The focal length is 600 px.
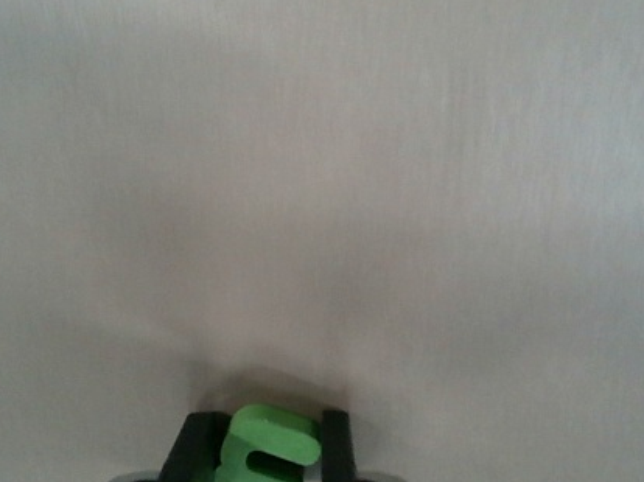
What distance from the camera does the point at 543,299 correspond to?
0.147 m

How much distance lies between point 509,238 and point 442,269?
17 mm

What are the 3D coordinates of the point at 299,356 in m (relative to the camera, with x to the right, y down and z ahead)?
(-0.006, 0.029, 0.151)

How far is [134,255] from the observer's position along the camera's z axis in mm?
146

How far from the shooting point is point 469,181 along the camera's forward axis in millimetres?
141

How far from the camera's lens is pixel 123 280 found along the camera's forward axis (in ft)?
0.482

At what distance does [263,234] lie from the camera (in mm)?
144

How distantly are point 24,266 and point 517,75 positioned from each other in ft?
0.413

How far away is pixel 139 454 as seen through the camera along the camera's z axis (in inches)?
6.16

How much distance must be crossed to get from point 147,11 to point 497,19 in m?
0.078

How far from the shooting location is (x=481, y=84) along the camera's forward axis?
0.450 feet

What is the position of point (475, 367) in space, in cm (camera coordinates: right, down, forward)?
(3.8, 3.2, 15.1)

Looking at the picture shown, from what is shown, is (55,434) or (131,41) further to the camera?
(55,434)

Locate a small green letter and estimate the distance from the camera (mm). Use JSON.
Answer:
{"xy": [265, 454], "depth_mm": 154}

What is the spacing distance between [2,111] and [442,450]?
0.448ft

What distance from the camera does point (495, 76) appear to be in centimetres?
13.7
